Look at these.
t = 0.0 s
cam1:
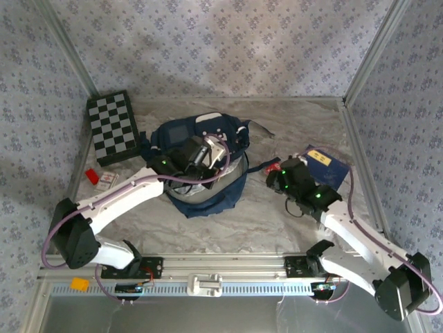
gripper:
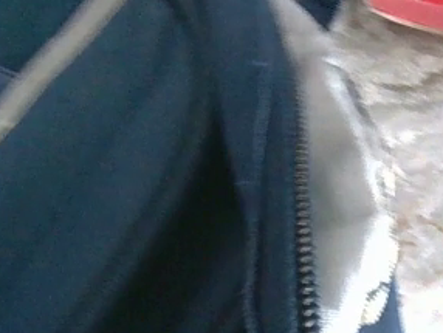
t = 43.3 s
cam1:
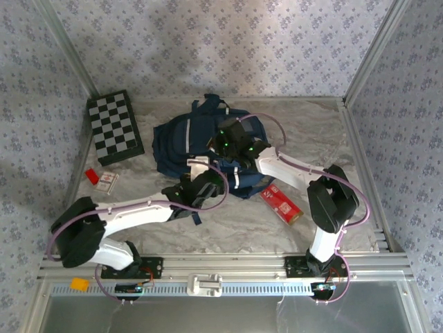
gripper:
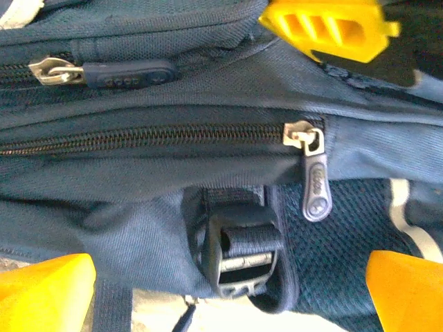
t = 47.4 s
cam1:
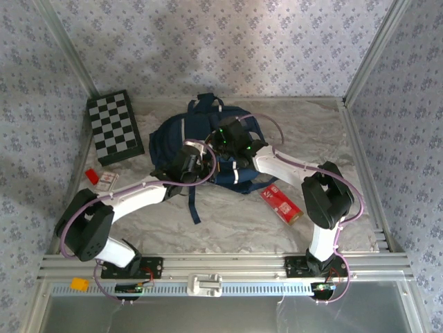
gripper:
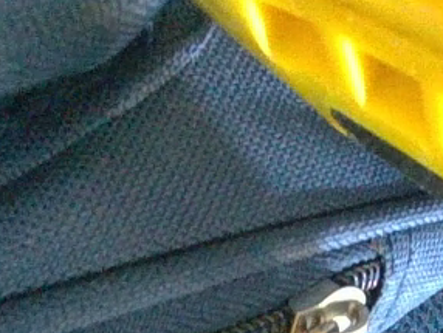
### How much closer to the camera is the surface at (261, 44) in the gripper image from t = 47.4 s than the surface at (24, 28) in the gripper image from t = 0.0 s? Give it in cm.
15.5

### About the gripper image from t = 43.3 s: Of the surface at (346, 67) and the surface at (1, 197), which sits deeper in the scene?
surface at (1, 197)

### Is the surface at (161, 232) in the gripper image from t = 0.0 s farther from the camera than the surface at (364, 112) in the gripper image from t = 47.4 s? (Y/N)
Y

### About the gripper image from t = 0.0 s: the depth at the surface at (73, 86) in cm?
21.0

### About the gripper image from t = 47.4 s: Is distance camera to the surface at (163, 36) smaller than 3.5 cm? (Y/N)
N

